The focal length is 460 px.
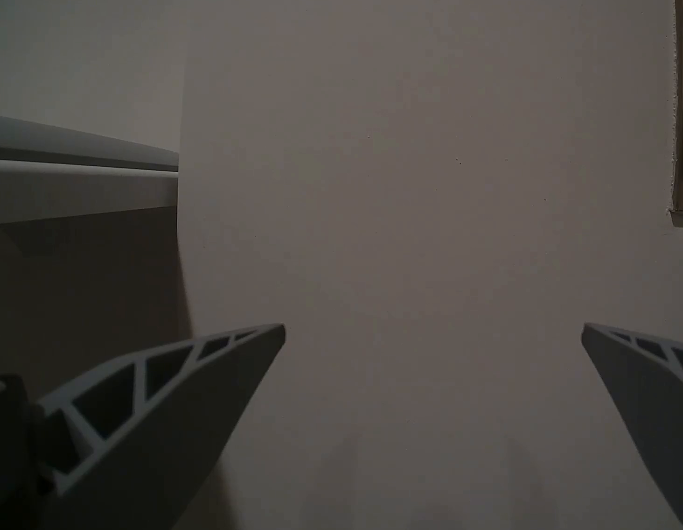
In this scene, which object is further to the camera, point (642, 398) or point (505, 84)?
point (505, 84)

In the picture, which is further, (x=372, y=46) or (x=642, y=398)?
(x=372, y=46)

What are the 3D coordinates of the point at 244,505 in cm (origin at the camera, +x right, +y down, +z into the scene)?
(-5.8, 14.0, 27.3)

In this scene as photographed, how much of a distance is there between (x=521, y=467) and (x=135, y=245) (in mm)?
253

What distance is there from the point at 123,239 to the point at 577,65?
0.884 ft

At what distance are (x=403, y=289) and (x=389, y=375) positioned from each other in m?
0.049

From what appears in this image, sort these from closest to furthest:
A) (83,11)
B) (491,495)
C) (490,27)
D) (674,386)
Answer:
(674,386) < (490,27) < (491,495) < (83,11)

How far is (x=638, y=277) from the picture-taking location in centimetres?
24.2

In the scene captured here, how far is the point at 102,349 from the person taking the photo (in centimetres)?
26.2

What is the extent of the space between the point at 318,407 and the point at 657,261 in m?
0.216

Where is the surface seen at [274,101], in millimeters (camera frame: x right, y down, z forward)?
(-37, -85, 237)

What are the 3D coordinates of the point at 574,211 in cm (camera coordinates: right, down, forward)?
(13.1, -2.8, 23.8)

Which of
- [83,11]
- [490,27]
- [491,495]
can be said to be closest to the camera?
[490,27]

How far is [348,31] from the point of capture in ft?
0.751

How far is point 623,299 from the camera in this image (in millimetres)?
245

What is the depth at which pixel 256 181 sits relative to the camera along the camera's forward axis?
24.4 centimetres

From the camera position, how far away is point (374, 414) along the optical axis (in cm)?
26.1

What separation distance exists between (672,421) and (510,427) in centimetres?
20.2

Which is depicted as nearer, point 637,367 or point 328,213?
point 637,367

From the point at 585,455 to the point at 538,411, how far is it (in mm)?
46

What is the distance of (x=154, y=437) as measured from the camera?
7.7cm

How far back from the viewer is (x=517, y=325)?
25.0 cm

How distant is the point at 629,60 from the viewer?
22.3cm
